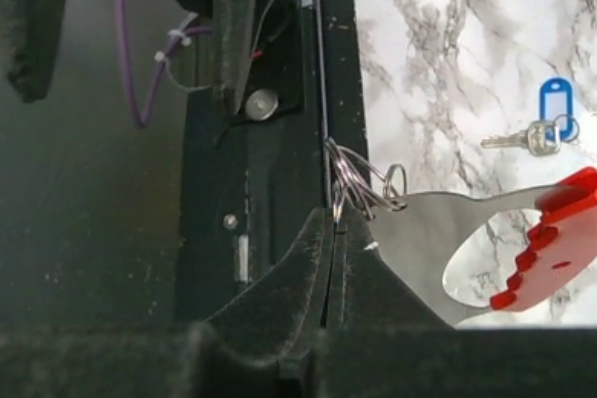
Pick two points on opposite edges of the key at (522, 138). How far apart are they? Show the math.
True span ≈ 5.1 cm
Endpoints: (486, 138), (561, 138)
Apparent span = 561 - 486 = 75 px
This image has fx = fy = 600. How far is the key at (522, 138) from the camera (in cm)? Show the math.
Distance = focal length · true span / apparent span = 600 · 5.1 / 75 = 40.8 cm
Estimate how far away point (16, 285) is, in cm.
51.7
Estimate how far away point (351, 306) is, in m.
0.086
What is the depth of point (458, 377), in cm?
3.2
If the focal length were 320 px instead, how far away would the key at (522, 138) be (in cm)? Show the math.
Distance = focal length · true span / apparent span = 320 · 5.1 / 75 = 21.8 cm
